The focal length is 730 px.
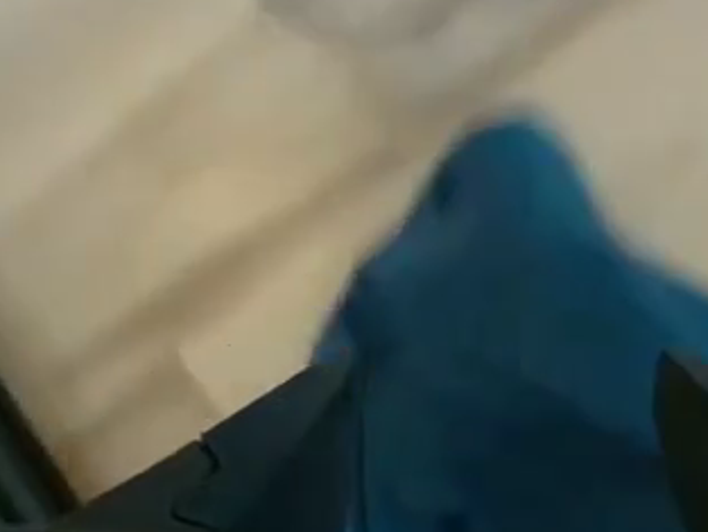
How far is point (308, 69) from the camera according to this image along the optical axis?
26.5 cm

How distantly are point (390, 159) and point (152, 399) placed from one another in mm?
119

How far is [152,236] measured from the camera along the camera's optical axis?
0.271m

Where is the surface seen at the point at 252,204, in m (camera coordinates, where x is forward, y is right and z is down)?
(0.265, -0.036, -0.022)

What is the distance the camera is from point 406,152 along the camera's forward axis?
0.845 ft

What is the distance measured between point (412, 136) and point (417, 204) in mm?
25

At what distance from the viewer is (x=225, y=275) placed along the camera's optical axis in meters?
0.266

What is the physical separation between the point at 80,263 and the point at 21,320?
0.098 feet

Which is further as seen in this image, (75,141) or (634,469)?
(75,141)

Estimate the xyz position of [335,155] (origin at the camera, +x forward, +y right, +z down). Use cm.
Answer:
(26.2, -0.6, -3.9)

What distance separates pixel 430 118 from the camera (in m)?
0.257

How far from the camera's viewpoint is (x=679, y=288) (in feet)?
0.778

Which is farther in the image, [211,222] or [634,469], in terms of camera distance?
[211,222]

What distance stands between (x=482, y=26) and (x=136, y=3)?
0.421 ft

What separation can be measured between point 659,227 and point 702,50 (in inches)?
2.51

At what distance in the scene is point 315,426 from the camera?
84 mm

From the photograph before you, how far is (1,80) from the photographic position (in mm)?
283

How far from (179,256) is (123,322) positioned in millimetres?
31

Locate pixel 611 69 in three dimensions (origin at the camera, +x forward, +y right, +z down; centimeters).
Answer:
(24.8, 9.0, -6.9)

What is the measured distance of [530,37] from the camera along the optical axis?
253mm
